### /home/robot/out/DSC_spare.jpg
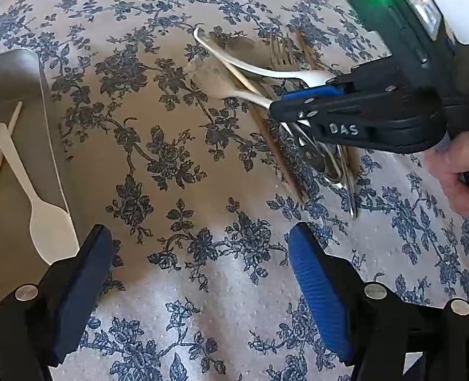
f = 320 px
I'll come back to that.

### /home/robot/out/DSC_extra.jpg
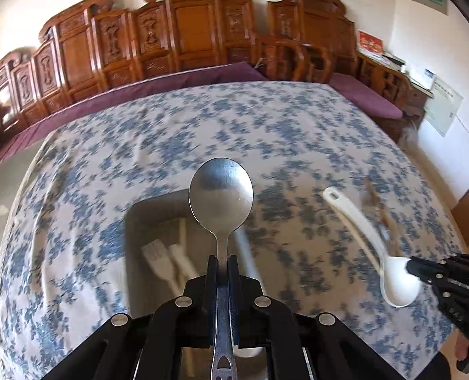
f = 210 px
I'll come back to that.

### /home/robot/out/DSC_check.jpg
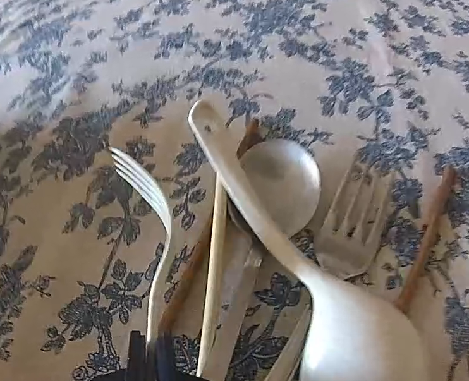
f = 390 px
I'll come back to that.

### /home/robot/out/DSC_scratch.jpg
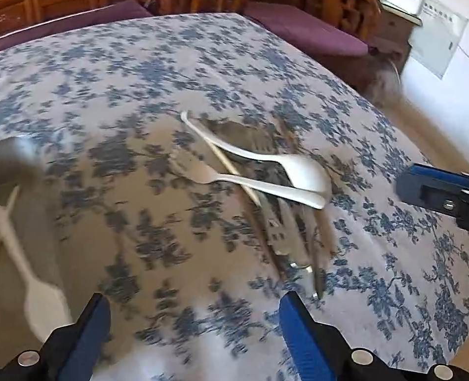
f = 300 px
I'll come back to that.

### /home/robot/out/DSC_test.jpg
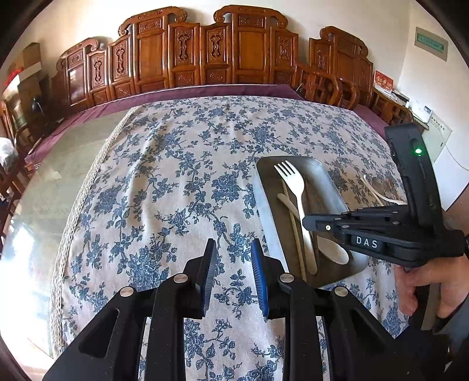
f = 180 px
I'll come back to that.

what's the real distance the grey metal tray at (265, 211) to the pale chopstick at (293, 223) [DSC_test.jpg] 62 mm.
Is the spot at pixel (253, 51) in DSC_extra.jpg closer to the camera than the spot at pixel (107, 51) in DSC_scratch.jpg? No.
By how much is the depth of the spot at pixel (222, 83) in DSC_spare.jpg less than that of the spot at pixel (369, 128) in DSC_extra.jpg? 185 mm.
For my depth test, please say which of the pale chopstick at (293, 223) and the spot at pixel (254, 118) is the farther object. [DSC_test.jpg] The spot at pixel (254, 118).
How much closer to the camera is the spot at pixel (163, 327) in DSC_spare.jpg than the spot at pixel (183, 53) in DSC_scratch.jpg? 303 mm.
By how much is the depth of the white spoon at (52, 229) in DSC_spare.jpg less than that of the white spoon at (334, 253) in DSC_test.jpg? 30 mm.
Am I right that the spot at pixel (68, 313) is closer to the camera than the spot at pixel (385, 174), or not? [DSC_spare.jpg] Yes.
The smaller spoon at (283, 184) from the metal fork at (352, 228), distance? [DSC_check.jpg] 38 mm.
